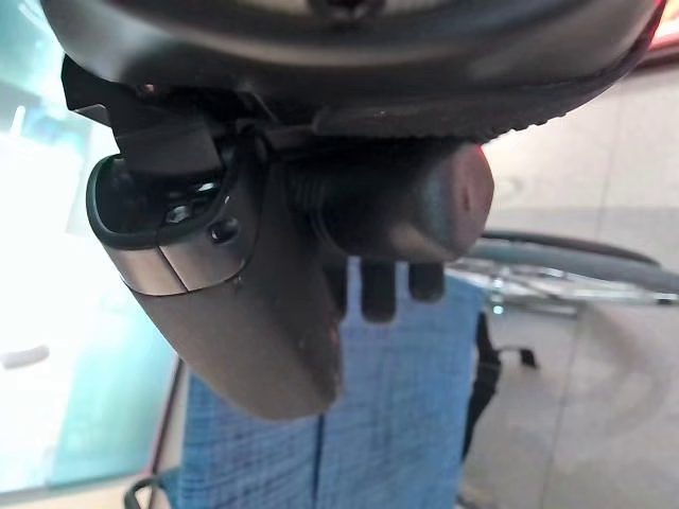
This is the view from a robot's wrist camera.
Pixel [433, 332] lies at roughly 35.0 cm from the camera.
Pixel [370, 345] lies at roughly 28.6 cm from the camera.
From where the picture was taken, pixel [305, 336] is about 7.8 cm away.
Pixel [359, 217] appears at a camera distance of 7.5 cm.
